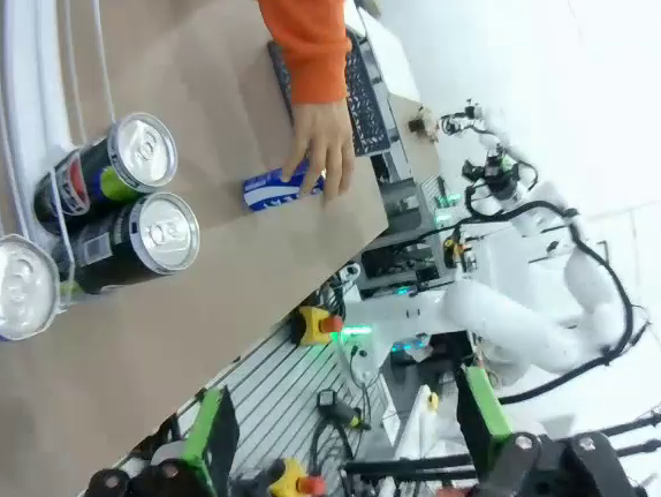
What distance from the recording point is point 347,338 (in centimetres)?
104.3

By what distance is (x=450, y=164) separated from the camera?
4189 mm

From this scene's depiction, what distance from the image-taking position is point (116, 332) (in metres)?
0.36

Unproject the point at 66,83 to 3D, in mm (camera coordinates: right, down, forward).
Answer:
(-274, -174, 350)

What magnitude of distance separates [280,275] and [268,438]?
1.085 feet

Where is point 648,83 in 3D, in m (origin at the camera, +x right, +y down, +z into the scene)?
(3.282, -1.769, 3.185)

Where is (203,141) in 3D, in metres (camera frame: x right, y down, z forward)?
(-0.175, -0.149, 0.546)

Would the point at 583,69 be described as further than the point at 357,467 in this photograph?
Yes

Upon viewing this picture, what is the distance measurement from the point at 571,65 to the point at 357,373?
13.757ft

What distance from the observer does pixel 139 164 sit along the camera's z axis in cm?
25.6

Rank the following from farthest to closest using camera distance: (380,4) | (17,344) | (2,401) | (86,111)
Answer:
(380,4), (86,111), (17,344), (2,401)

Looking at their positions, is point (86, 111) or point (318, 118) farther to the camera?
point (318, 118)

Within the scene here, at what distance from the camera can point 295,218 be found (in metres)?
0.73

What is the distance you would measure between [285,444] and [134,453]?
1.215ft

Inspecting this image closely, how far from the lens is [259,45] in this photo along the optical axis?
738mm

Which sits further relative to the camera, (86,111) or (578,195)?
(578,195)

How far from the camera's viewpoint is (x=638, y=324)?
2.376ft

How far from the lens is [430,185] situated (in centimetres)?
277.6

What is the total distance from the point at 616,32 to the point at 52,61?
15.985ft

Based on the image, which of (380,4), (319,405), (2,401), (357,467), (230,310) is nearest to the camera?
(2,401)

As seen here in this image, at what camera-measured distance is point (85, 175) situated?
0.837 feet

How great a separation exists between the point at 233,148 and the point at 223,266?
190 millimetres

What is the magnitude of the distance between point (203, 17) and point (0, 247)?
56.9 cm
